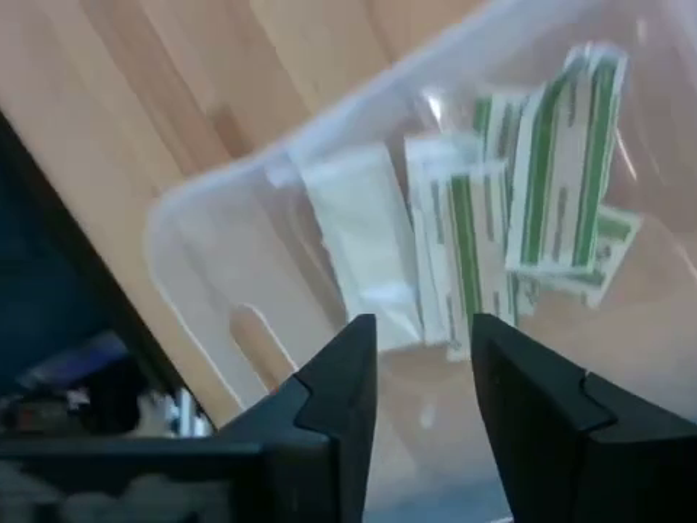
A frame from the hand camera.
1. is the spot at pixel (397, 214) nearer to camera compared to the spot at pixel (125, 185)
yes
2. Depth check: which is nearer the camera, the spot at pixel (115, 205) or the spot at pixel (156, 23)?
The spot at pixel (156, 23) is in front.
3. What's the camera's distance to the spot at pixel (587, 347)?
Its depth is about 0.198 metres.
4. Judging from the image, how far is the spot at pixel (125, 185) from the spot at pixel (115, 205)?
approx 0.013 metres
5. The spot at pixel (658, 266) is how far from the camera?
0.180 metres from the camera.
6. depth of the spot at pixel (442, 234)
The spot at pixel (442, 234) sits about 0.188 metres away.
